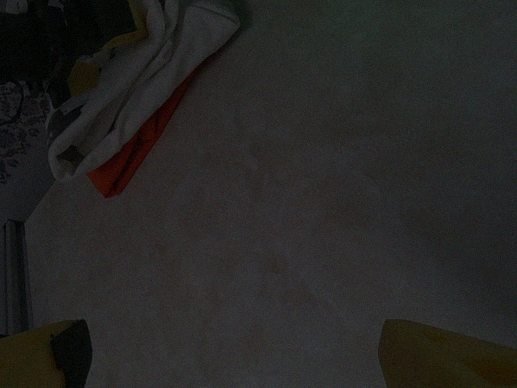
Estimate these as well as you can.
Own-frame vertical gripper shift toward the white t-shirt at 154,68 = Up
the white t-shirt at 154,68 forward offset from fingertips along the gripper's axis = 27 centimeters
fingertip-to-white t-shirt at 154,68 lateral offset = Left: 7 centimeters
